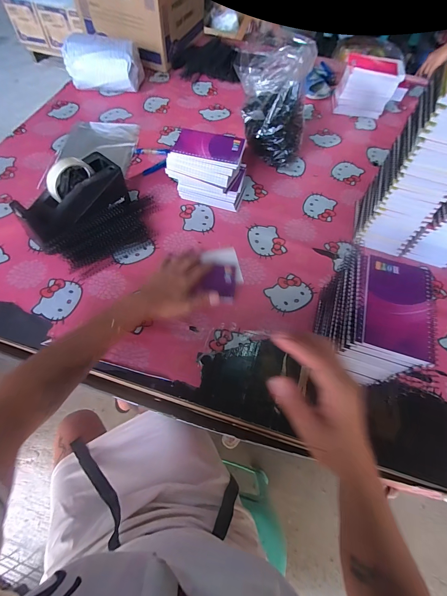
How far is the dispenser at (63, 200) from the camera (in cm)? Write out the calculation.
Edge pixels: (21, 223), (120, 168)
True size: about 21.3 cm
Size in the image = sqrt((120 - 21)^2 + (223 - 168)^2) = 113 px
Focal length: about 290 px
Distance from the camera = focal length * true size / size in the image = 290 * 21.3 / 113 = 54.7 cm
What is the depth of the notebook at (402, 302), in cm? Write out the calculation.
Edge pixels: (398, 261), (398, 354)
True size: about 11.3 cm
Size in the image = 354 - 261 = 93 px
Distance from the camera = focal length * true size / size in the image = 290 * 11.3 / 93 = 35.2 cm
